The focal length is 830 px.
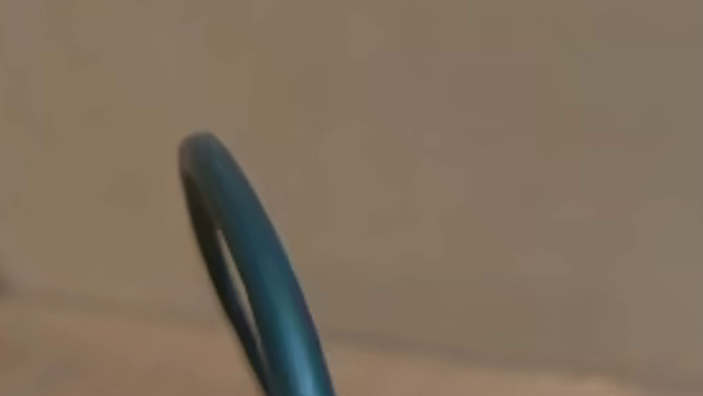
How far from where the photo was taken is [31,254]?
57.7cm

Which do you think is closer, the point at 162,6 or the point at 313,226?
the point at 162,6

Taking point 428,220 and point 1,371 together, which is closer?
point 428,220

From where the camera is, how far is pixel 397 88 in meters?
0.422

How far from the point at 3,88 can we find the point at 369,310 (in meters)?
0.254

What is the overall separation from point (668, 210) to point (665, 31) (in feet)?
0.322

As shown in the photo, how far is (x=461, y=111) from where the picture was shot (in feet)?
1.374

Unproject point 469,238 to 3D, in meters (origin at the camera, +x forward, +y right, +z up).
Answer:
(0.464, 0.066, -0.023)

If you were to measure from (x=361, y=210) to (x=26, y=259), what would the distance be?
258 millimetres

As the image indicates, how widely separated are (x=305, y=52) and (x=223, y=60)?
47mm

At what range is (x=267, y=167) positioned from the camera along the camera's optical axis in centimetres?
47.3

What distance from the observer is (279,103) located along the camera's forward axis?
0.447 meters

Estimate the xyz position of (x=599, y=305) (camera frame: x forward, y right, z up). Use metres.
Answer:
(0.467, 0.141, -0.061)

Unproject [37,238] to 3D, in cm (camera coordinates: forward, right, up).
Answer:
(56.6, -21.2, -2.8)

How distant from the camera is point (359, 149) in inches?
17.68

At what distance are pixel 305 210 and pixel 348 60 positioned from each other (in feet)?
0.339

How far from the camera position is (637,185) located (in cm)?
41.5

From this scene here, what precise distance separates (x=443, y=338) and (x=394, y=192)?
111mm

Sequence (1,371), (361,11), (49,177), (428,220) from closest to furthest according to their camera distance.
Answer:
(361,11) < (428,220) < (49,177) < (1,371)

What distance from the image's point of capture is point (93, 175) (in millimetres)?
517

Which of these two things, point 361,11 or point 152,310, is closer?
point 361,11

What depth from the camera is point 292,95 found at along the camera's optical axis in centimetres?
44.1

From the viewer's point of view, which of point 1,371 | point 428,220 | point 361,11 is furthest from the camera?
point 1,371
